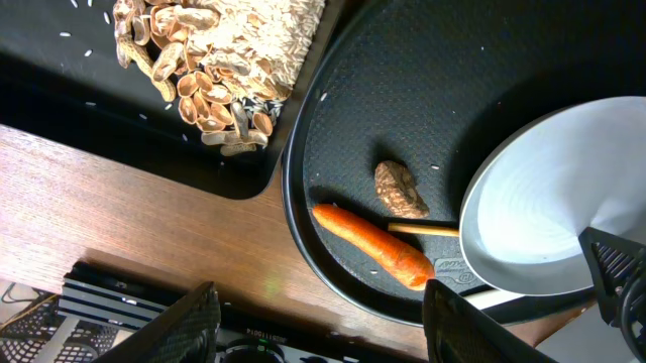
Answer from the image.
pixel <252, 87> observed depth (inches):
8.9
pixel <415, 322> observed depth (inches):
13.8
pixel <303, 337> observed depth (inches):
14.4
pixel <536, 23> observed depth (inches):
8.3
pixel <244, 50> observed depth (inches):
8.3
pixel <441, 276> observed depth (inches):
12.9
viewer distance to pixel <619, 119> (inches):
9.5
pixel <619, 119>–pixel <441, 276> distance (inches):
7.7
